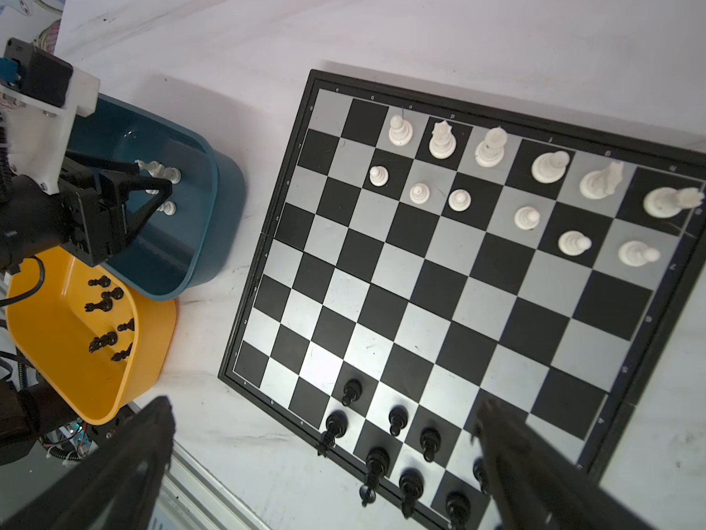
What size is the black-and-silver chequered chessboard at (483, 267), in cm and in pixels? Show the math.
True size ≈ 28.1 cm
Opposite edges: (420, 474), (530, 116)
Size in pixels = sqrt((530 - 420)^2 + (474 - 116)^2) = 375 px
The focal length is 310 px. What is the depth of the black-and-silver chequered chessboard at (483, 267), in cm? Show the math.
Distance = focal length * true size / size in pixels = 310 * 28.1 / 375 = 23.2 cm
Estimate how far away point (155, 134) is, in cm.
40.7
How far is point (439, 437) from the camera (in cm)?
25.4
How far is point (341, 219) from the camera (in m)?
0.288
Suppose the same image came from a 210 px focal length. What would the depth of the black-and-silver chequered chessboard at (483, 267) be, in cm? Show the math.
Distance = focal length * true size / size in pixels = 210 * 28.1 / 375 = 15.7 cm
